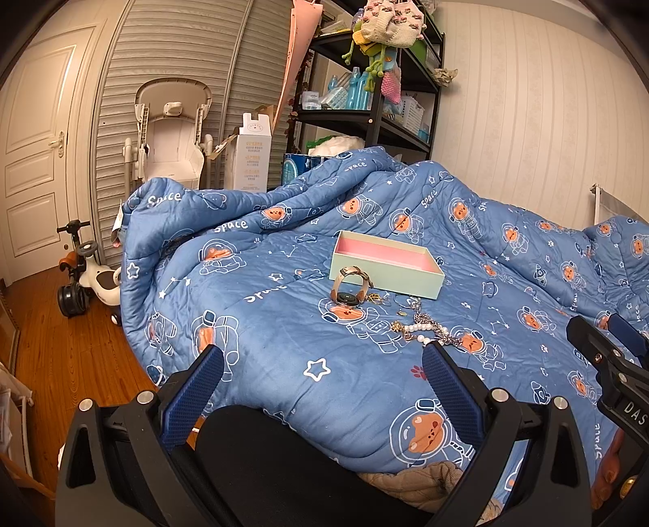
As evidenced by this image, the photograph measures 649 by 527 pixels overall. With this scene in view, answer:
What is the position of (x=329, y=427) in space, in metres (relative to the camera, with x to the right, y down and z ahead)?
(0.005, 0.139, 0.192)

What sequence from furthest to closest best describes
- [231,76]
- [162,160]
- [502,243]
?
[231,76] > [162,160] > [502,243]

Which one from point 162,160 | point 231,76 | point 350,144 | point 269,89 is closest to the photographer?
point 350,144

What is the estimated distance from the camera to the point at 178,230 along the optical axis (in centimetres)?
38.9

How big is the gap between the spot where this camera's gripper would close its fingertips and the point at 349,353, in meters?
0.14

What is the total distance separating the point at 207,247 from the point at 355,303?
268mm

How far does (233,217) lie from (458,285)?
1.652 ft

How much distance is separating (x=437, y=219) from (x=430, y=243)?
80 millimetres

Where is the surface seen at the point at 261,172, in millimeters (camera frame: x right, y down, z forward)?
(-208, -336, 762)

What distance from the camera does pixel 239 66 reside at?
1.20m

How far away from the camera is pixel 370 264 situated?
403mm

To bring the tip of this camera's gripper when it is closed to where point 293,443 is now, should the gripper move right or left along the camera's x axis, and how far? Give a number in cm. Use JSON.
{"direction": "left", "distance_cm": 2.7}

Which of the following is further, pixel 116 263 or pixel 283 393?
pixel 116 263

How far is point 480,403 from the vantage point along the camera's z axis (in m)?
0.06

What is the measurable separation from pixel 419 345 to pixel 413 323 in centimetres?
5.6

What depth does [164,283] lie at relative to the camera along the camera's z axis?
33.8 cm

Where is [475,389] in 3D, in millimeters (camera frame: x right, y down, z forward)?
(53, 41, 69)

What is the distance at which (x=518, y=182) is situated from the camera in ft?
3.57

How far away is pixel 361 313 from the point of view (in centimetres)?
34.4

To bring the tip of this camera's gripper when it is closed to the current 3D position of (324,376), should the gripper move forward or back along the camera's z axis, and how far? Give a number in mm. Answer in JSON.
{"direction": "forward", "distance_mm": 97}

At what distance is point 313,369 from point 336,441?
0.08m

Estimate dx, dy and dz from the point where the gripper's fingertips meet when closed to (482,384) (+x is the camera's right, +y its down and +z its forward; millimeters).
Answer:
(58, 6, -60)

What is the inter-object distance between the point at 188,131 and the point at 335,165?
1.07 metres

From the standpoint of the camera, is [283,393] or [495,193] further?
[495,193]

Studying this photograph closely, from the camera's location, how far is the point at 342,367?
0.789 feet

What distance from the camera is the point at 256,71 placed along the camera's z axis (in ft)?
4.34

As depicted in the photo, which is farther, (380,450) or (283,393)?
(283,393)
